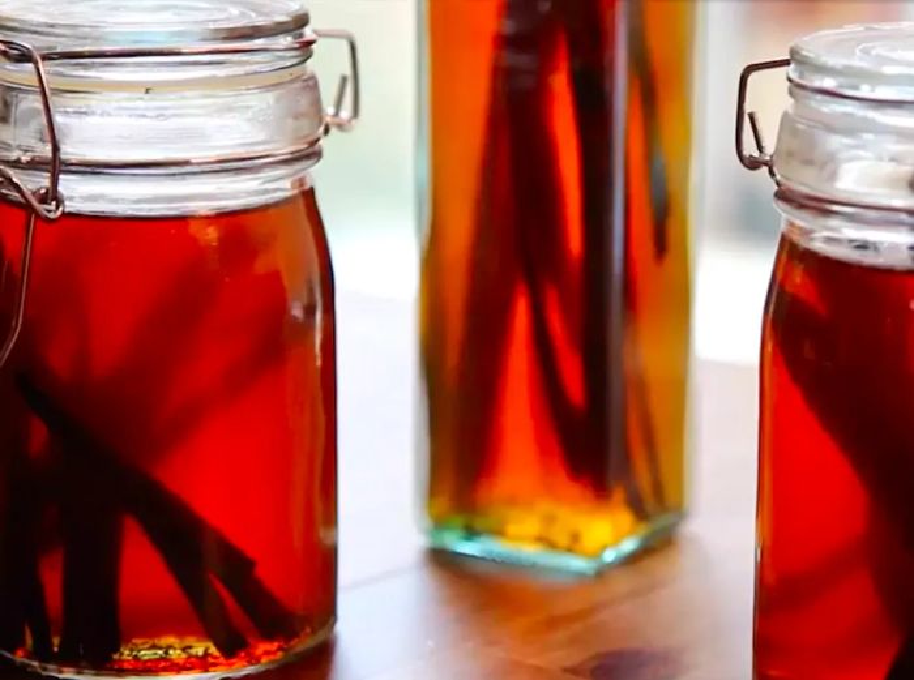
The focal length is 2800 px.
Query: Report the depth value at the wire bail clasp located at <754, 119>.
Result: Approximately 67.3 centimetres.
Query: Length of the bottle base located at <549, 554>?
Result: It comes to about 6.5 centimetres.
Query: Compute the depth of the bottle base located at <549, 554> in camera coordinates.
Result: Its depth is about 75.3 centimetres.
